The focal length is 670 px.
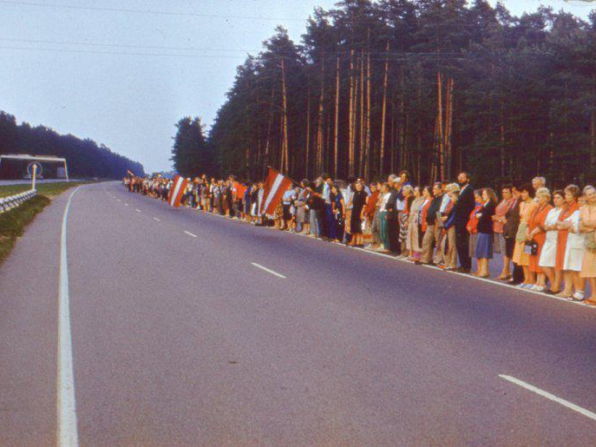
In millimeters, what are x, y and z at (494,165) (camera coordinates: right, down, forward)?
(14219, -4198, 48446)

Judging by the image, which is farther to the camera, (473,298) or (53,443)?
(473,298)

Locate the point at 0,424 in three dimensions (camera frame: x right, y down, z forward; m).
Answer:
(-2.09, 1.41, 4.71)

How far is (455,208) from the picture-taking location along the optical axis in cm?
1431

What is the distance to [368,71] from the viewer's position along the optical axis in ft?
171

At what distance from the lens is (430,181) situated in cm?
5616

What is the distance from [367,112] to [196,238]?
1313 inches

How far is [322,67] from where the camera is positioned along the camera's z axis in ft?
186

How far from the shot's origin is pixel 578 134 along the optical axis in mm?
43042

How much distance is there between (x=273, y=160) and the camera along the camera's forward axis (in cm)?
7369

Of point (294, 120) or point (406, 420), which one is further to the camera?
point (294, 120)

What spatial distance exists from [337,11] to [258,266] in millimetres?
41924

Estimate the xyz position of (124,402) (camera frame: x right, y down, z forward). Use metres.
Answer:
(-1.34, 1.38, 5.19)

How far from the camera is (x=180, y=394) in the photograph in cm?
536

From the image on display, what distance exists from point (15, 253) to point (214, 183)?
24.6 metres

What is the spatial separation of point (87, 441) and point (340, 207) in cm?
1682

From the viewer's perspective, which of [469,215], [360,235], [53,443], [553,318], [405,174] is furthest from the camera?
[360,235]

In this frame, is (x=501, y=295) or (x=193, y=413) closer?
(x=193, y=413)

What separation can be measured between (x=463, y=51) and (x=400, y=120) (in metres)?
10.9

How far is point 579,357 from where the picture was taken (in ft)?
22.2

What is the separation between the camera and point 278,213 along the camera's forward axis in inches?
1066

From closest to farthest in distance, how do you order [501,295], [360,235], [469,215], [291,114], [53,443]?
[53,443]
[501,295]
[469,215]
[360,235]
[291,114]

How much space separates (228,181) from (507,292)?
25.6m
